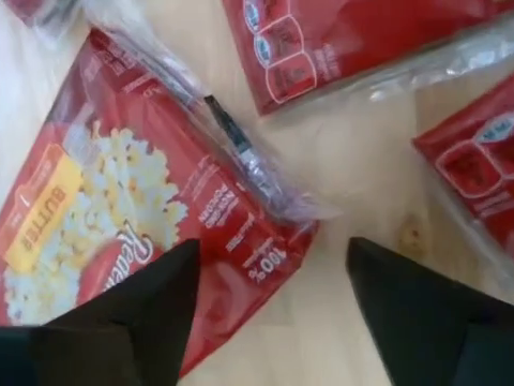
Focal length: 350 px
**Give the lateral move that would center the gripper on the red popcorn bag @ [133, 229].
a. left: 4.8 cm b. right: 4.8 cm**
a

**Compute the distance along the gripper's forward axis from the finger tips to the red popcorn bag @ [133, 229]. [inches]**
0.3 in

